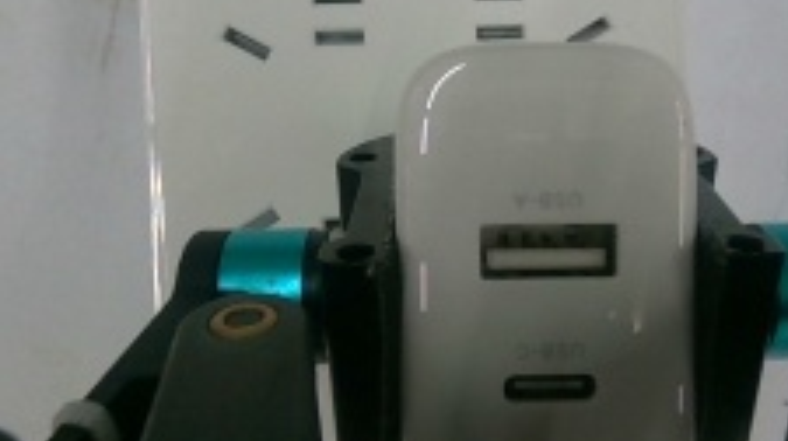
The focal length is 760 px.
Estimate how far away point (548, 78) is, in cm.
8.7
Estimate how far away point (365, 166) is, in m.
0.114
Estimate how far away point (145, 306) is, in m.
0.146
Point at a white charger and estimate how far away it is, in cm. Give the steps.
Location: (544, 295)
Edge pixels: (404, 295), (691, 295)
Size in pixels = 691 - 404 = 287 px
Real size: about 3.3 cm
Depth = focal length * real size / size in pixels = 760 * 3.3 / 287 = 8.7 cm
